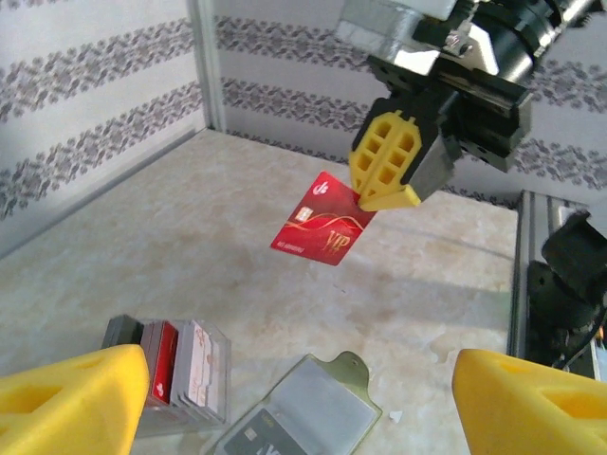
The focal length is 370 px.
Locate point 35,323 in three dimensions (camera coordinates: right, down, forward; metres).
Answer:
(-0.338, 0.120, 0.476)

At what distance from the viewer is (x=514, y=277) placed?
554 millimetres

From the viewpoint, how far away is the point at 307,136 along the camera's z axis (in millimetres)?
884

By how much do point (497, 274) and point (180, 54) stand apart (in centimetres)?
75.9

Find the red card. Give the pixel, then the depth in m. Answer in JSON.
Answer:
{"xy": [320, 220], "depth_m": 0.229}

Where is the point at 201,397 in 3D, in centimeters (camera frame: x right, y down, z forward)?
(-9.3, 16.3, 36.2)

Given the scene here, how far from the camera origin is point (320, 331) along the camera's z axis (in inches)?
18.74

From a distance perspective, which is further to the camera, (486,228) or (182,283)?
(486,228)

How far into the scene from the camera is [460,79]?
0.688 feet

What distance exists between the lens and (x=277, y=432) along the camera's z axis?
370mm

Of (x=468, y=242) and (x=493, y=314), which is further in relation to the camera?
(x=468, y=242)

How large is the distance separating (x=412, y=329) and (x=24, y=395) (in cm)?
46.6

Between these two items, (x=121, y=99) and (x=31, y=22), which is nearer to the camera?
(x=31, y=22)

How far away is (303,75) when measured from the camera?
79.9cm

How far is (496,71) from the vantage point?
210mm

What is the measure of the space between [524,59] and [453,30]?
0.274 feet

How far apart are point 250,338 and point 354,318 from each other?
13.7cm

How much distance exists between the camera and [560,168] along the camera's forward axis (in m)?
0.68
